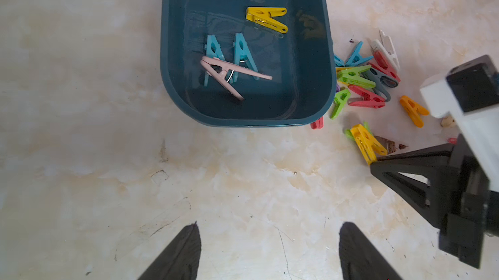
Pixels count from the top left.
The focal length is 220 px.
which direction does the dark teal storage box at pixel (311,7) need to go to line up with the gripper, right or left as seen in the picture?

Left.

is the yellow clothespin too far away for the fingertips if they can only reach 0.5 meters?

No.

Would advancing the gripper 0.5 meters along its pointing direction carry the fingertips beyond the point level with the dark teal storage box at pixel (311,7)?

Yes.

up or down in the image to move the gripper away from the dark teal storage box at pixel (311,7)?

Down.

